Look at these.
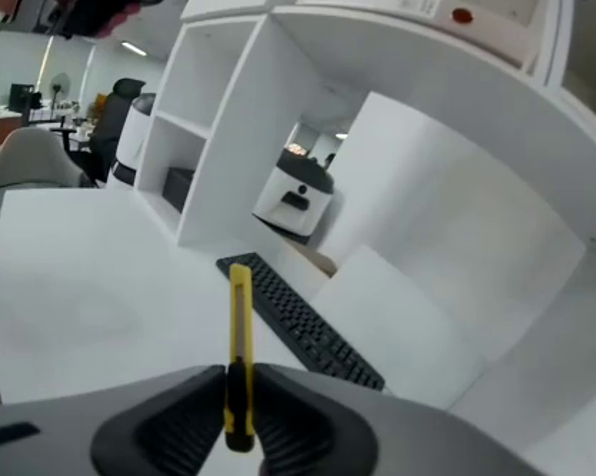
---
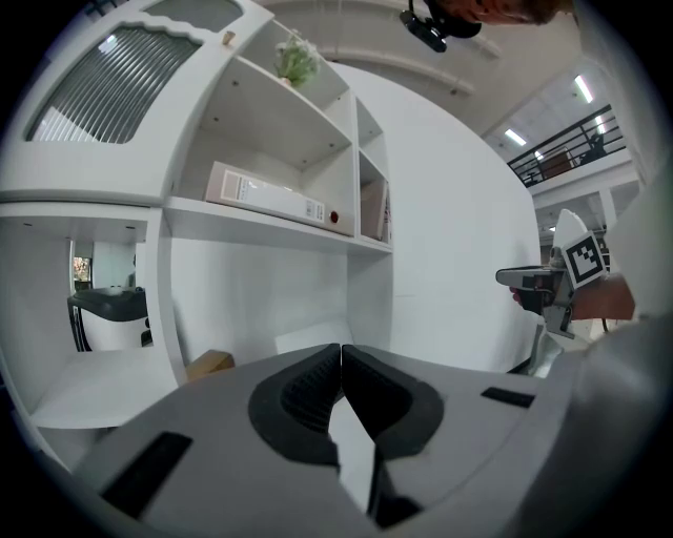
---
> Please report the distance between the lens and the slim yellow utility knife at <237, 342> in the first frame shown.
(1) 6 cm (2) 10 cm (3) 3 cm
2
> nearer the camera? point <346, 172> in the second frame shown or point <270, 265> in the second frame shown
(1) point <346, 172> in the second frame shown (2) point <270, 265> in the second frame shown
1
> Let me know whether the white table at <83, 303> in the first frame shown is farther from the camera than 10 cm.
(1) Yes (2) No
1
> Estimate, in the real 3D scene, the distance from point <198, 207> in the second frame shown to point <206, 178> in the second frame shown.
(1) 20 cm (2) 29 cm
2
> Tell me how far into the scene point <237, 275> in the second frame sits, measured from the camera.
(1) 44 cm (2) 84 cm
2
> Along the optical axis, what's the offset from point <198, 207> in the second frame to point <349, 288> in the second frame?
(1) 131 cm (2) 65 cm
2
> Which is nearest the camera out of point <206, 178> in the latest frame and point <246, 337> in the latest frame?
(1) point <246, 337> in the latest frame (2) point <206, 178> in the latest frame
2
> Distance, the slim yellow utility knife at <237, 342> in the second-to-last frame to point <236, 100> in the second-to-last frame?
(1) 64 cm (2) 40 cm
2
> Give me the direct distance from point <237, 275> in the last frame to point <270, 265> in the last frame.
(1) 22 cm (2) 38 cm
1
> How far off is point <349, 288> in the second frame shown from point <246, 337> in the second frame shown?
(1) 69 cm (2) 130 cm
1
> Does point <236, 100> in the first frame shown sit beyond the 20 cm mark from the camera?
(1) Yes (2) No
1
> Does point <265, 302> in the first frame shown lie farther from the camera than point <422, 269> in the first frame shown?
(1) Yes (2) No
2
